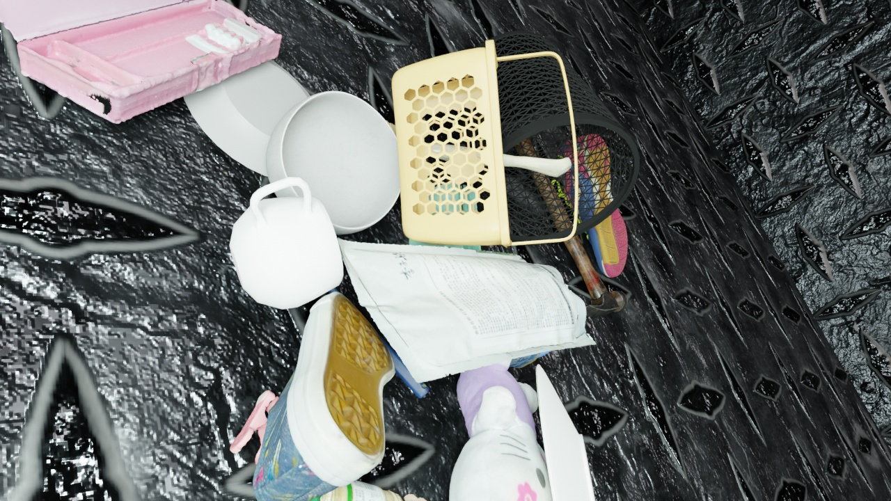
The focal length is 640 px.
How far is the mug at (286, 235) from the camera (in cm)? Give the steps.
Endpoints: (260, 187), (307, 303)
Actual size ≈ 9.9 cm
Apparent size = √((307 − 260)² + (303 − 187)²) = 125 px
Depth = focal length × actual size ÷ apparent size = 640 × 9.9 ÷ 125 = 50.7 cm
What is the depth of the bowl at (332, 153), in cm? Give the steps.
Endpoints: (337, 91), (337, 234)
Actual size ≈ 13.9 cm
Apparent size = 234 − 91 = 143 px
Depth = focal length × actual size ÷ apparent size = 640 × 13.9 ÷ 143 = 62.2 cm
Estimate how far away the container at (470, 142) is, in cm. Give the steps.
Endpoints: (487, 40), (487, 246)
Actual size ≈ 20.0 cm
Apparent size = 246 − 40 = 206 px
Depth = focal length × actual size ÷ apparent size = 640 × 20.0 ÷ 206 = 62.1 cm
